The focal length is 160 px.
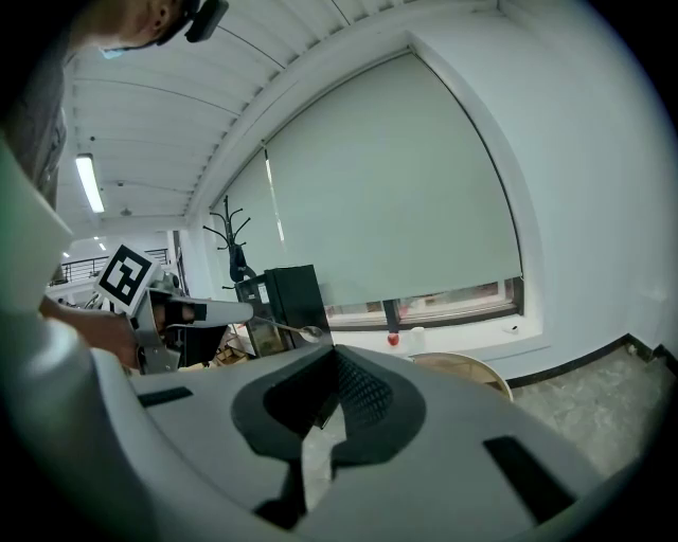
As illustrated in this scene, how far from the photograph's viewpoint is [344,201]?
3.694 ft

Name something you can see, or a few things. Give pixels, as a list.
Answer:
- spoon (303,330)

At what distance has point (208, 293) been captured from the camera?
2.461 m

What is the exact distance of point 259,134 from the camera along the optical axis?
4.537ft

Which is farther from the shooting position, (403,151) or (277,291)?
(403,151)

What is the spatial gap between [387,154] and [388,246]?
0.629 m

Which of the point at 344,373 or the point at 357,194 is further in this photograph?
the point at 357,194

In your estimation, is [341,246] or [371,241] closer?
[371,241]

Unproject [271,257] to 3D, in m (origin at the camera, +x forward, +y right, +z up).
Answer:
(1.619, -0.701, 0.129)

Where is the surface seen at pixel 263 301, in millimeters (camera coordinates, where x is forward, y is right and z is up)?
(812, -404, -168)

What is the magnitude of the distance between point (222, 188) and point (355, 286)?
2.527 meters

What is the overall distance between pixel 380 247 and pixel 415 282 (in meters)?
0.323

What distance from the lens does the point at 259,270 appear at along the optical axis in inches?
69.94

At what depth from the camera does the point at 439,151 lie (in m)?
0.759

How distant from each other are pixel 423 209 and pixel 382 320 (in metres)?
0.920

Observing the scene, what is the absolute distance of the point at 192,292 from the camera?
10.416 feet

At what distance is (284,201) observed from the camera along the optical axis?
1.419 m

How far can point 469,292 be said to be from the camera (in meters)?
1.027
